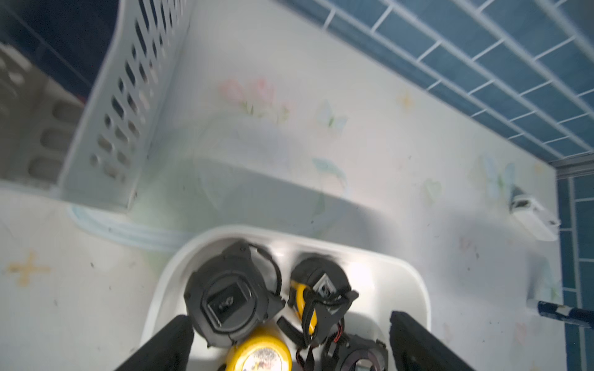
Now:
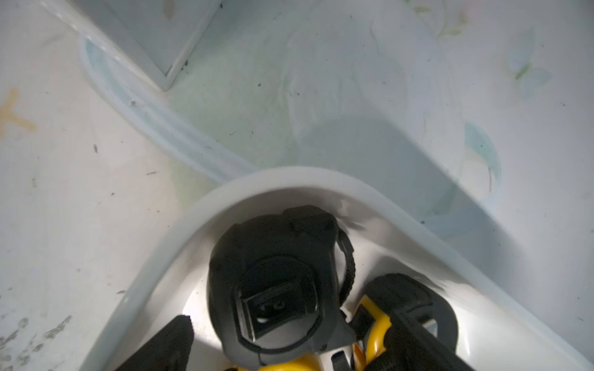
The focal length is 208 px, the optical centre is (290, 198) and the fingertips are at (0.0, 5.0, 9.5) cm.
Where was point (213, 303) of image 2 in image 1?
[191, 317]
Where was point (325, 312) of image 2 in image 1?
[257, 294]
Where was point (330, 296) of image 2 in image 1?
[256, 284]
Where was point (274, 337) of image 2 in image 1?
[233, 321]
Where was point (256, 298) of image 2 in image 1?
[215, 302]
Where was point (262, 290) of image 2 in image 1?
[216, 296]
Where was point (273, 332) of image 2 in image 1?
[231, 318]
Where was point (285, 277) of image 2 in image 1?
[228, 285]
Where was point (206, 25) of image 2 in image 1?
[142, 171]
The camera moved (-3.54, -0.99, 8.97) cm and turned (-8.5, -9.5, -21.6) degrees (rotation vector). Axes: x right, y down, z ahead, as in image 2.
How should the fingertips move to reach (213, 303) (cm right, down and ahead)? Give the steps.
Same point in image 1: (191, 317)
Lens distortion: small, but non-square pixels can throw off triangulation
Depth by eye ≈ 8.6 cm
Right of the camera ≈ -3.2 cm
Down from the camera ≈ 4.1 cm
From the fingertips = (right, down, depth) − fingertips = (-3.2, 4.1, 8.6) − (0.0, 5.0, 9.5) = (-3.2, -0.9, -0.9) cm
If I closed now, would that point be between the fingertips? maybe
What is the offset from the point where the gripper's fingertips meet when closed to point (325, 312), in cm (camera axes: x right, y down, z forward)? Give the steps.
Same point in image 1: (257, 294)
Lens distortion: small
Without the rotation = (257, 294) rotated by (8.5, 9.5, 21.6) degrees = (267, 247)
Shift in y = 247 − 312 = -65 px
Pixels from centre = 247 − 198 = 49 px
Depth = (focal length × move down − pixels from centre × move ahead) ÷ shift = (208 × (-0.99) − 49 × 8.97) ÷ (-65) = (-205.92 − 439.53) ÷ (-65) = -645.45 ÷ (-65) = 9.9 cm
Right of the camera ≈ 1.7 cm
Down from the camera ≈ 5.1 cm
From the fingertips = (right, down, depth) − fingertips = (1.7, 5.1, 9.9) − (0.0, 5.0, 9.5) = (1.7, 0.1, 0.4) cm
If I closed now, would that point be between the fingertips? yes
